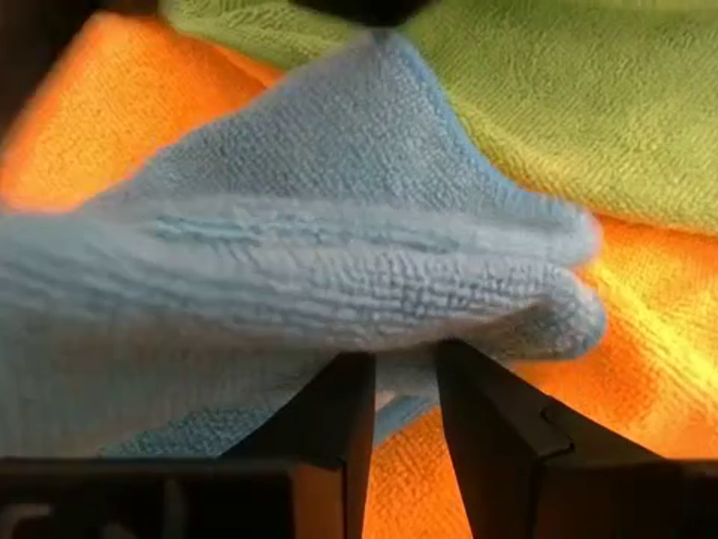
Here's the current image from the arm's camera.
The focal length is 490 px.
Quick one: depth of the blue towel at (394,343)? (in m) approximately 0.094 m
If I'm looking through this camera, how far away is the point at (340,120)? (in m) approximately 0.122 m
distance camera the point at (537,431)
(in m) approximately 0.064 m
